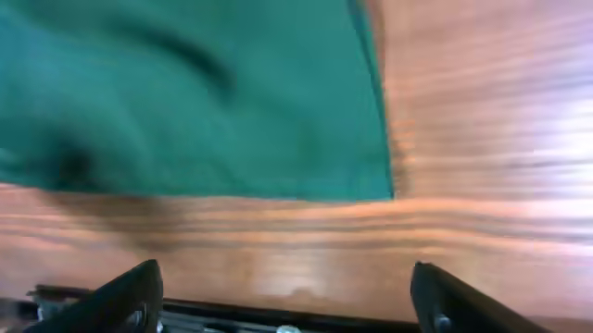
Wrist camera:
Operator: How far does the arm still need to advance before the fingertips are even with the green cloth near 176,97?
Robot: 0.138 m
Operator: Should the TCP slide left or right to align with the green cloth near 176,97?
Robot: left
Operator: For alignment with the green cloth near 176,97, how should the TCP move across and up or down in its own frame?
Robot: 0.083 m left and 0.028 m up
